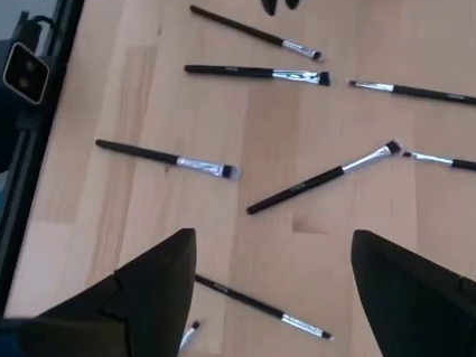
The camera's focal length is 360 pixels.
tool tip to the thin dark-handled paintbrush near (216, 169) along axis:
19.6 cm
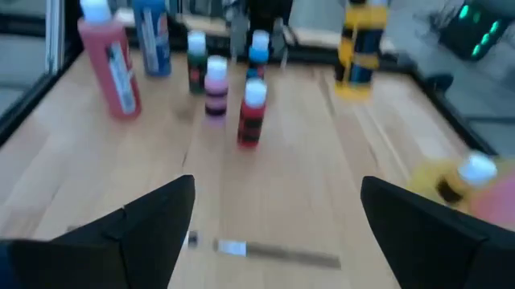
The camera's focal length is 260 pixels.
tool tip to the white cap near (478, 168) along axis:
15.4 cm
